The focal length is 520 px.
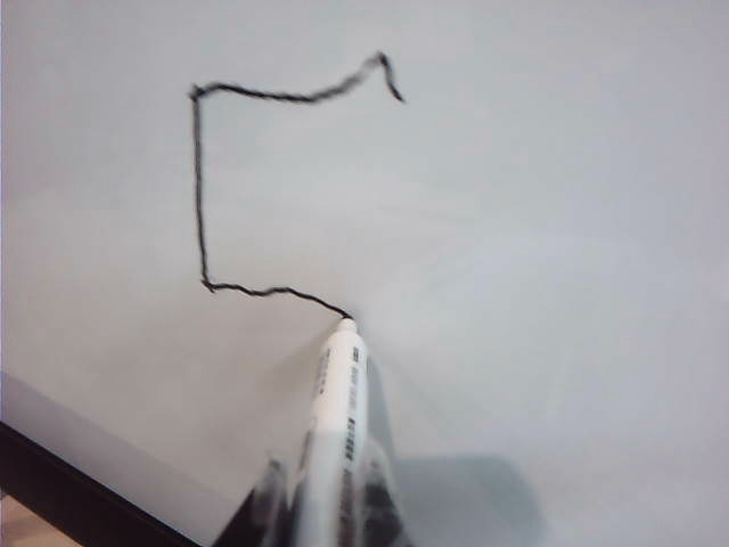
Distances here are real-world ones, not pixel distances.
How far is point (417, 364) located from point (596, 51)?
10.8 centimetres

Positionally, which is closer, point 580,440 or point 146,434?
point 580,440

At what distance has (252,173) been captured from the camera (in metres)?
0.18

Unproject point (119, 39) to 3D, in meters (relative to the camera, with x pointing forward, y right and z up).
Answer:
(0.181, -0.087, 0.081)

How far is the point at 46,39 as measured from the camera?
198 mm

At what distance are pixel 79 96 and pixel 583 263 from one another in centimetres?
19.4

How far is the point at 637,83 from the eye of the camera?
114mm

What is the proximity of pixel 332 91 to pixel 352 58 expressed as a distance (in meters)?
0.01

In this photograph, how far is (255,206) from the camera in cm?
18.3

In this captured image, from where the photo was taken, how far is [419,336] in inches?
6.81

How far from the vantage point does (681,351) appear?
0.13 m

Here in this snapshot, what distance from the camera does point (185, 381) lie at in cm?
25.5

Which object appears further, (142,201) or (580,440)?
(142,201)

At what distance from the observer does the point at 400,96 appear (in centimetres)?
14.1

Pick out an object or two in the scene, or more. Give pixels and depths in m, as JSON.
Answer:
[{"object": "pen", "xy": [340, 411], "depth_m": 0.120}]

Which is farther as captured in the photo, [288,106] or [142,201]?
[142,201]

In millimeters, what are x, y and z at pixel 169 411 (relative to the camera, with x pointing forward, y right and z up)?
(276, -107, -74)

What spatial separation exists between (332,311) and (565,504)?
0.336ft
